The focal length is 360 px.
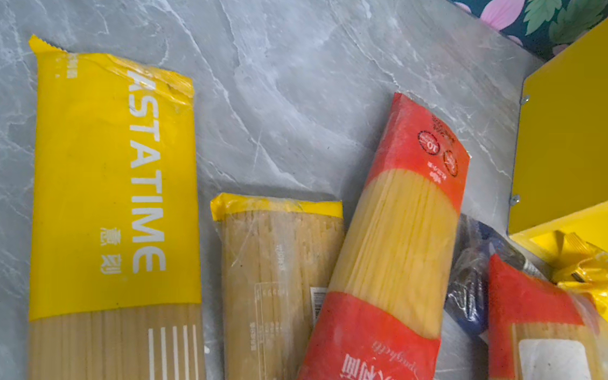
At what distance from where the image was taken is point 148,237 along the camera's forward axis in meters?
0.179

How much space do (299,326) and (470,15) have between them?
42.9cm

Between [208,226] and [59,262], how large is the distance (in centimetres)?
8.3

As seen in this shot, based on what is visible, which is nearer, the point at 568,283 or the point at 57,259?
the point at 57,259

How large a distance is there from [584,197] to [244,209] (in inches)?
10.23

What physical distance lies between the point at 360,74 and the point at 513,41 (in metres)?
0.292

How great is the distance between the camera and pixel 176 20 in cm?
27.7

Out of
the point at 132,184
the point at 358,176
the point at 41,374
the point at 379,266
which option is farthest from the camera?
the point at 358,176

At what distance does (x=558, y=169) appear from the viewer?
325mm

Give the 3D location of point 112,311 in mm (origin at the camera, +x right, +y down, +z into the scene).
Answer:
(-90, 53, 160)

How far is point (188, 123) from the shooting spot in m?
0.223

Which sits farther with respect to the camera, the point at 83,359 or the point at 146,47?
the point at 146,47

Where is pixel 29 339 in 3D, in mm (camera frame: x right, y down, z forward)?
(-125, 64, 151)

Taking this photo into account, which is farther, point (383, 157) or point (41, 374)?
point (383, 157)

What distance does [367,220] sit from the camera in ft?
0.756

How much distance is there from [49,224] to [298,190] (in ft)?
0.498

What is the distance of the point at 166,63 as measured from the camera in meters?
0.259

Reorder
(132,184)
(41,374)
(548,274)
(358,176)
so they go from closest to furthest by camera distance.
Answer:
(41,374)
(132,184)
(358,176)
(548,274)

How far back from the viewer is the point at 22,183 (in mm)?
192

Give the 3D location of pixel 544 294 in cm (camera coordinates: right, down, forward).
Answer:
(15.9, 6.6, 24.1)

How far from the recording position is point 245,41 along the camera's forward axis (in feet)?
0.974

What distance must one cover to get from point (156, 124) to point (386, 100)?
207 mm

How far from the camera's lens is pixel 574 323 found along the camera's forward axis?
0.761 ft
